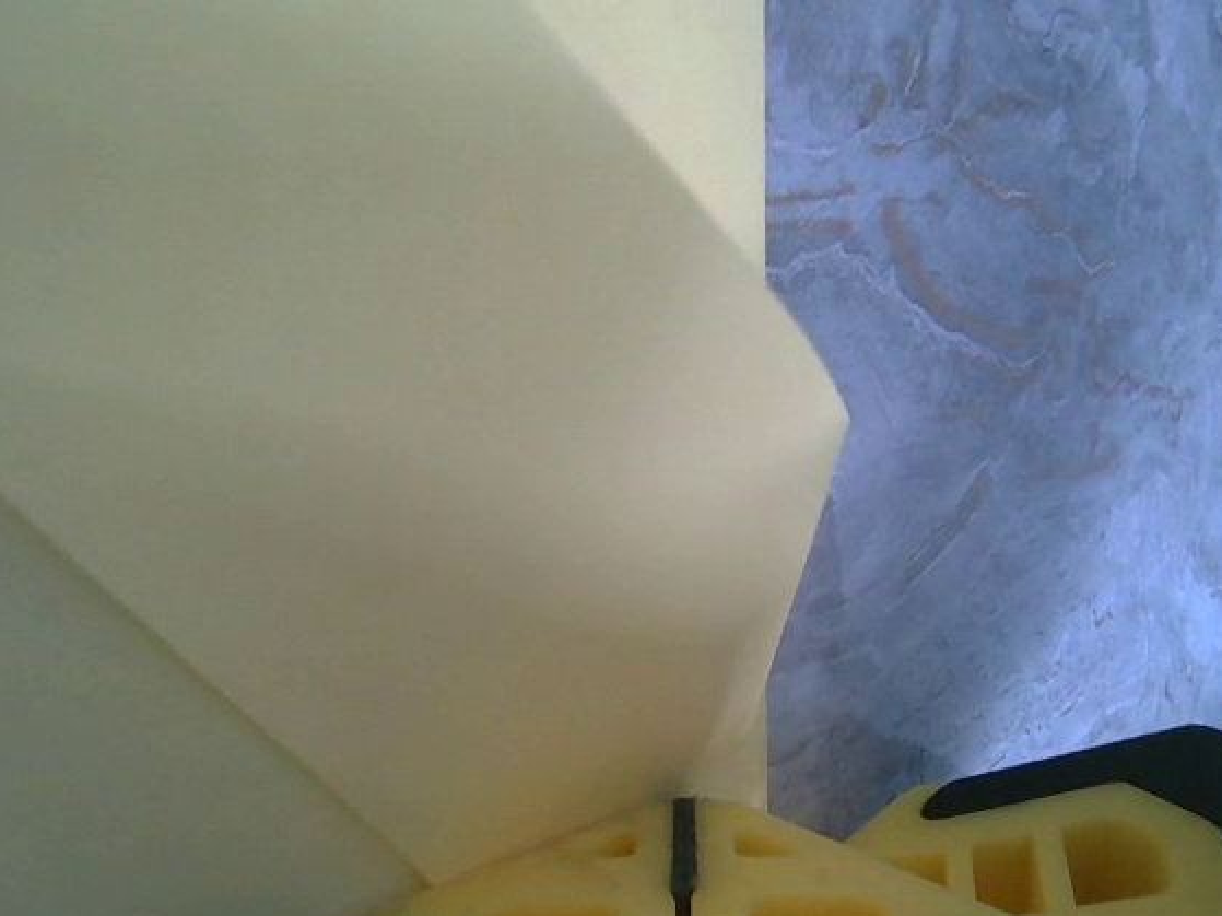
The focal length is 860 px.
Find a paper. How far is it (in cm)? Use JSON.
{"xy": [363, 355], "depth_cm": 5.6}
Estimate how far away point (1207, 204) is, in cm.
17.0
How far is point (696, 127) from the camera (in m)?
0.071
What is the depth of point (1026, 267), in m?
0.121
